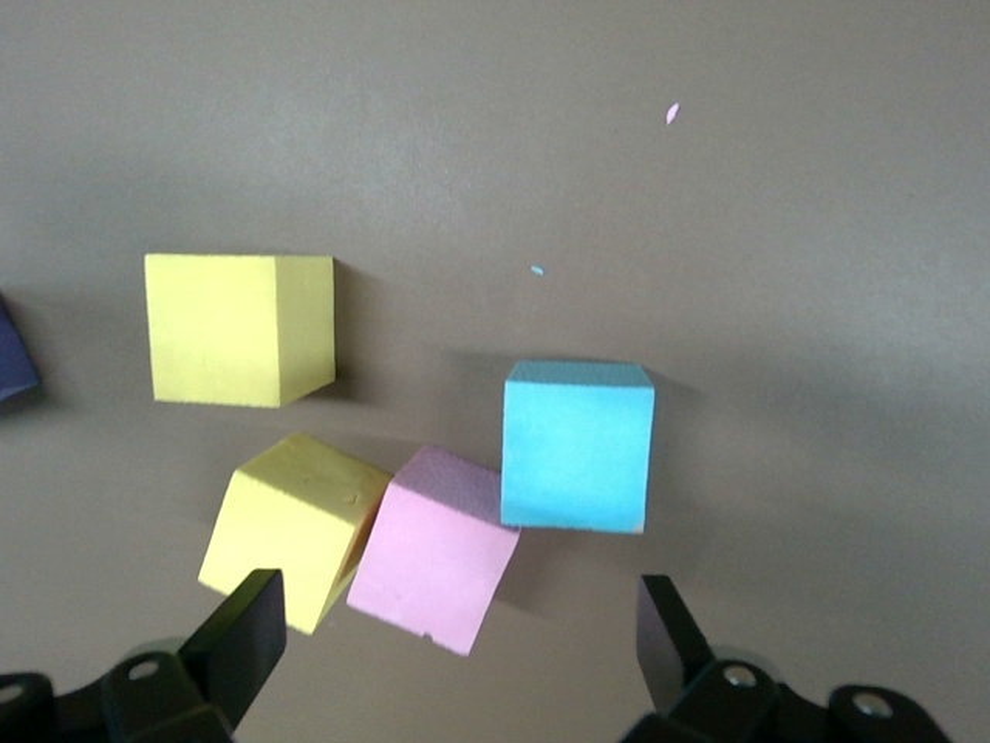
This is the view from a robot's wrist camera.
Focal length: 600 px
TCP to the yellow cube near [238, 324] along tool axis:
9cm
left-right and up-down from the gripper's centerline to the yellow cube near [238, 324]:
left: 10cm, then up: 8cm
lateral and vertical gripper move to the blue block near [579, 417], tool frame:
right: 4cm, then up: 4cm
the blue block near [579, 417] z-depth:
24cm
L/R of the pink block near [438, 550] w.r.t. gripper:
left
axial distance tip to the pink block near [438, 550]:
9cm
